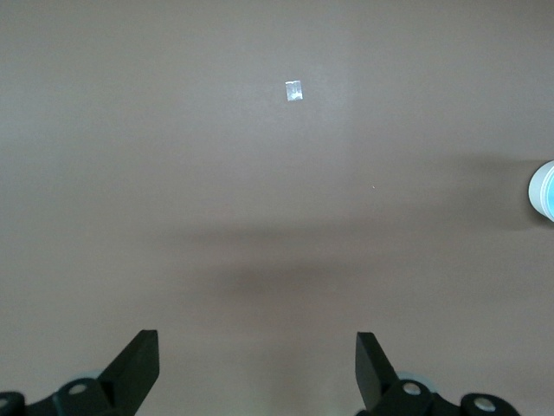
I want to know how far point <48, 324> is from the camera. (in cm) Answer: about 62.4 centimetres
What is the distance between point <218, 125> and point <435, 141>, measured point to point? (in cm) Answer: about 36.5 centimetres
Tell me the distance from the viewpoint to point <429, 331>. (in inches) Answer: about 24.5 inches
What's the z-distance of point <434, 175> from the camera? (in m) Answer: about 0.571 metres
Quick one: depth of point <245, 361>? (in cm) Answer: about 63.7 centimetres
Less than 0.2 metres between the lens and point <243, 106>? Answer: no
